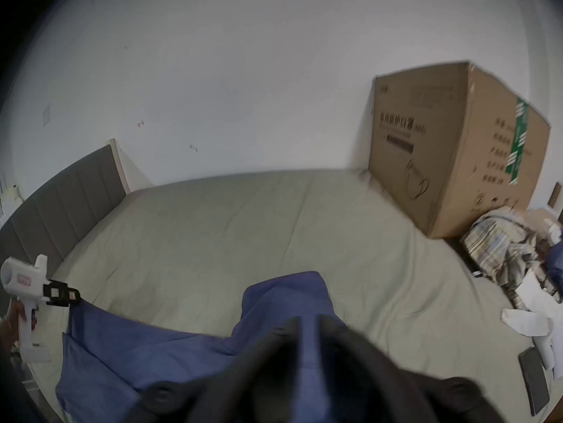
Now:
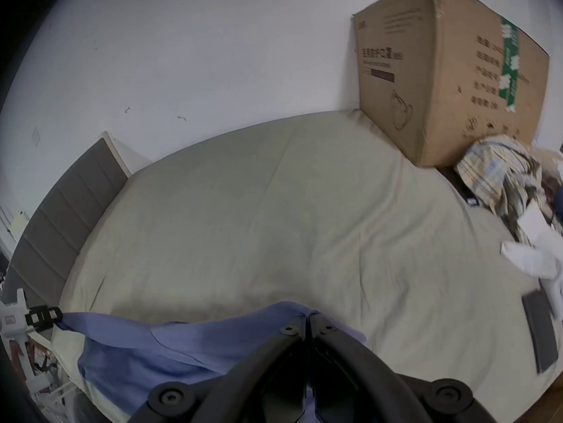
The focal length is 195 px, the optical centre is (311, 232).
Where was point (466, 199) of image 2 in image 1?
[472, 271]
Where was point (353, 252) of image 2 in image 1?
[380, 328]
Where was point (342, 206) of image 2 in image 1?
[366, 279]
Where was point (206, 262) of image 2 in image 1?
[225, 327]
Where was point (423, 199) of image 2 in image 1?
[436, 273]
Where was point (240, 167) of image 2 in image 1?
[255, 220]
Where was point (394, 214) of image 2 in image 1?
[413, 289]
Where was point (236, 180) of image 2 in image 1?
[252, 235]
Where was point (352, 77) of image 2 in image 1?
[365, 137]
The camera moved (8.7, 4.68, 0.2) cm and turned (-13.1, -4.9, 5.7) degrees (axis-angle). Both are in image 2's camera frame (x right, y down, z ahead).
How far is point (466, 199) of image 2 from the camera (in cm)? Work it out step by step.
Match in image 1: (472, 271)
Lens distortion: too large to triangulate
Depth by eye ≈ 34.6 cm
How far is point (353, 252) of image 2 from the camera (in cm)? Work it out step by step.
Match in image 1: (380, 328)
Lens distortion: too large to triangulate
Depth by eye ≈ 30.2 cm
